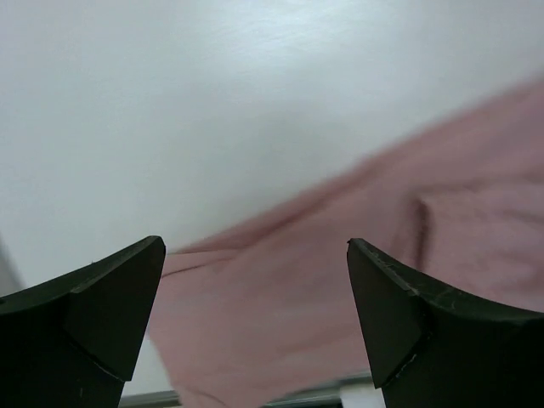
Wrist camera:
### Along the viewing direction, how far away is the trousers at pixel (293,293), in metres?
0.378 m.

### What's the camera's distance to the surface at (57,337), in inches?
3.1 in.

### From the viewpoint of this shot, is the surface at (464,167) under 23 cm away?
No.

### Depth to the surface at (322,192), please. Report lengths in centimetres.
34.3 cm.

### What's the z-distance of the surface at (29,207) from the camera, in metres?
0.389 m.

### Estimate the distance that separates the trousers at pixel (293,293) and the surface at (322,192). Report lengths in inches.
4.8 in.

